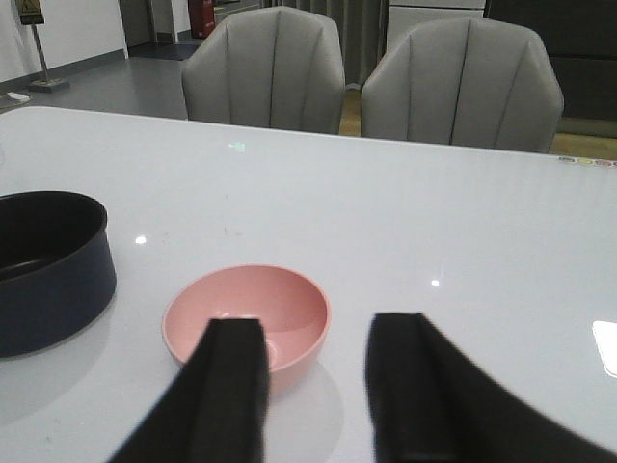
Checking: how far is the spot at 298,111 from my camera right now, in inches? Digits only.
54.8
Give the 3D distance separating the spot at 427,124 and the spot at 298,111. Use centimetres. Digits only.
37.1
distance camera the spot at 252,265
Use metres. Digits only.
0.445
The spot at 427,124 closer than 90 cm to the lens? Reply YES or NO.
NO
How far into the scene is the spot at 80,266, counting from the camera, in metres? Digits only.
0.419
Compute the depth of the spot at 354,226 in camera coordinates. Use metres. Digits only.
0.621
